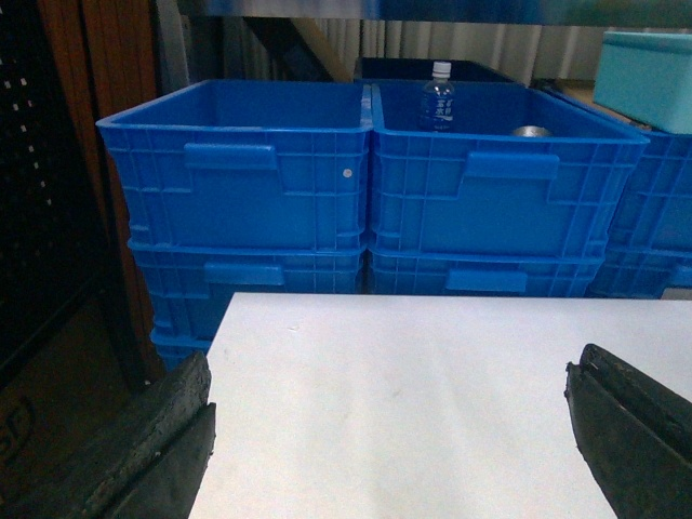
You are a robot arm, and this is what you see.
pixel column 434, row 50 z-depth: 191.7cm
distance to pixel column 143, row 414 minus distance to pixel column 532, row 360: -40.3cm
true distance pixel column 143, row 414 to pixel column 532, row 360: 47.1cm
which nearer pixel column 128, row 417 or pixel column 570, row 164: pixel column 128, row 417
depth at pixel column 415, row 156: 50.5cm
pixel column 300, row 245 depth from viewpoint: 56.4cm
